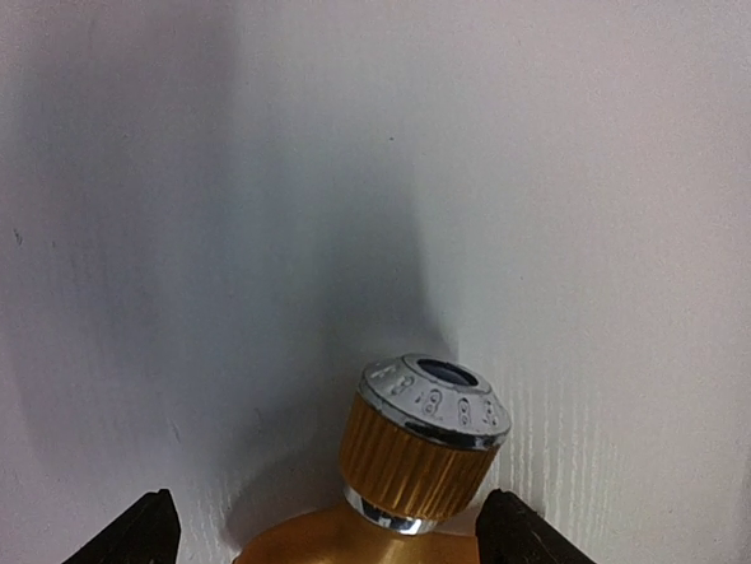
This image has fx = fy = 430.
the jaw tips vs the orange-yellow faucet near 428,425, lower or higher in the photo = lower
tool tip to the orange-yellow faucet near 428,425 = 0.03m
